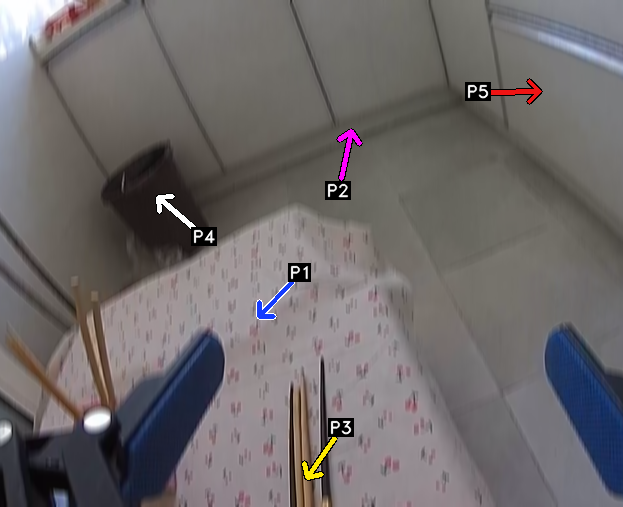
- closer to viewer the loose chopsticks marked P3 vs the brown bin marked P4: the loose chopsticks
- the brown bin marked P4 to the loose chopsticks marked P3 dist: 91.5 centimetres
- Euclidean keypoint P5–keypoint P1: 68.5 centimetres
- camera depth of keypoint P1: 50.5 centimetres
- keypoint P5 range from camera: 67.2 centimetres
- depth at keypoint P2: 129.2 centimetres
